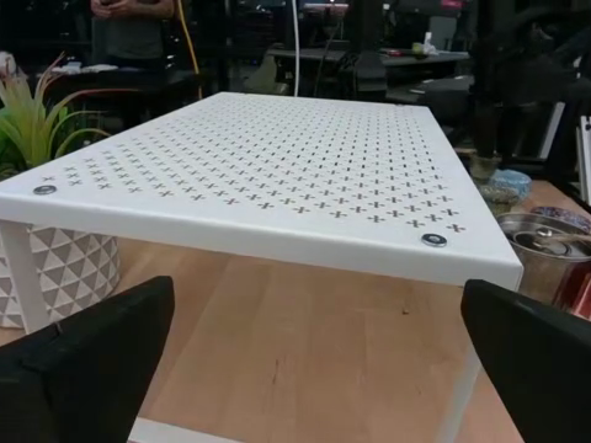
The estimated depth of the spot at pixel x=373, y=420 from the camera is two hundred fifty-seven millimetres.
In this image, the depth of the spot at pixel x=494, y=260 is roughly one hundred thirty-nine millimetres.
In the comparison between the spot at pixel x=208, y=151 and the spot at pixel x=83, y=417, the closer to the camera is the spot at pixel x=83, y=417.
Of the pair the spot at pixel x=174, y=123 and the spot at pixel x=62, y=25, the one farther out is the spot at pixel x=62, y=25.
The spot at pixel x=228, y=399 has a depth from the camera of two hundred sixty-five millimetres.
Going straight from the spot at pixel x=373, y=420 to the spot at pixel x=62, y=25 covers three thousand four hundred ninety millimetres.
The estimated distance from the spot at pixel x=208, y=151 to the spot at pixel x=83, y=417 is one hundred ninety-six millimetres.
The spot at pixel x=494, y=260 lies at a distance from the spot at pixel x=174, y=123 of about two hundred fifty-three millimetres.
